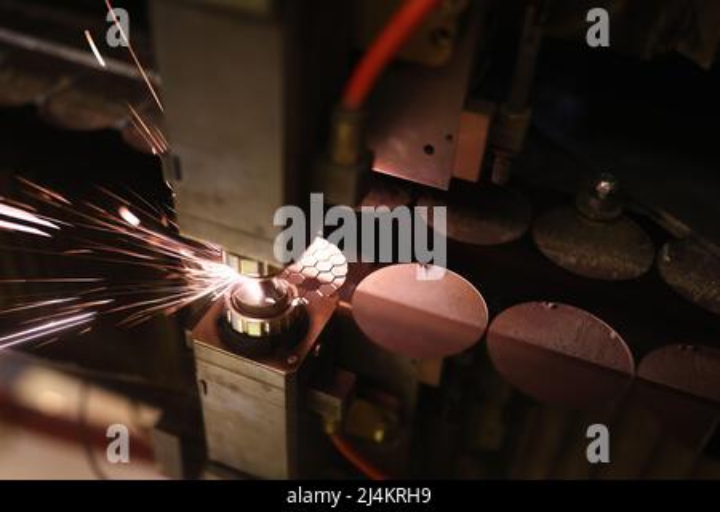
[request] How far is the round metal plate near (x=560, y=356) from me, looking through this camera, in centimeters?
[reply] approximately 78.3 centimeters
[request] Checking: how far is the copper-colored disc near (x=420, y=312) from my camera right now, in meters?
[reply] approximately 0.798 meters
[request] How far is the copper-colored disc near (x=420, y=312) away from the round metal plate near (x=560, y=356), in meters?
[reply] approximately 0.103 meters
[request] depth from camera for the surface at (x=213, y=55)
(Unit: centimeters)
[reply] approximately 58.5 centimeters
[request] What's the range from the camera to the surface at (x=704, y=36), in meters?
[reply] approximately 0.772 meters
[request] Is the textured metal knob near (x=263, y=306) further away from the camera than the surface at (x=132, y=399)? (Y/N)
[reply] N
